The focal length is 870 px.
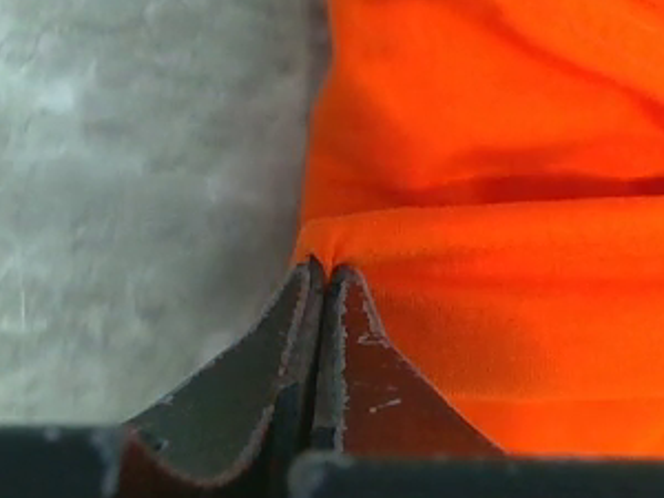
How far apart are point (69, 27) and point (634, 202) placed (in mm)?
121

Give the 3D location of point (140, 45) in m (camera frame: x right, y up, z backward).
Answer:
(-0.037, 0.039, -0.165)

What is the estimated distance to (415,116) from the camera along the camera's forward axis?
17.5cm

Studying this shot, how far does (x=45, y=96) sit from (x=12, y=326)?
0.161 ft

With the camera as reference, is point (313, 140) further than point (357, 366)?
Yes

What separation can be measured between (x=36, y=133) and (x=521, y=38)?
3.86 inches

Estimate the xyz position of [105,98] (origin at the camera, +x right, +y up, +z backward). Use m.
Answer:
(-0.044, 0.029, -0.167)

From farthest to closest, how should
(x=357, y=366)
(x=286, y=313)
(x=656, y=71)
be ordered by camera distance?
(x=656, y=71) → (x=286, y=313) → (x=357, y=366)

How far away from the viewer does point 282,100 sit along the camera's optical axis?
0.585 feet

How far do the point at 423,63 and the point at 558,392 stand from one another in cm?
8.0

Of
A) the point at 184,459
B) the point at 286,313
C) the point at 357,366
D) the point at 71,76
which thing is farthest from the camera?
the point at 71,76

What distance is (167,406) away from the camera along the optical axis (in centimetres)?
8.8

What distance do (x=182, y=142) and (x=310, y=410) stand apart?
99 millimetres

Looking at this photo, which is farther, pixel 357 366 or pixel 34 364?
pixel 34 364

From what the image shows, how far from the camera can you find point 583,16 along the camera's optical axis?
176 millimetres

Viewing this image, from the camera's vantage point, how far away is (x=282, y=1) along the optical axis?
0.557ft

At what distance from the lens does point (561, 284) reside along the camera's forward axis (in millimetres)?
187

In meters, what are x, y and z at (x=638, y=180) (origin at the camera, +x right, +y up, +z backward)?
(0.070, 0.016, -0.193)

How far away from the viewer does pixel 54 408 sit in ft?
0.628

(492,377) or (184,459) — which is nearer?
(184,459)

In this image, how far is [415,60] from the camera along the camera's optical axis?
172 millimetres

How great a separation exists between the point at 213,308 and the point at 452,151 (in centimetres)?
6.3

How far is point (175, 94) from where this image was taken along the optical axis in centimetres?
17.1
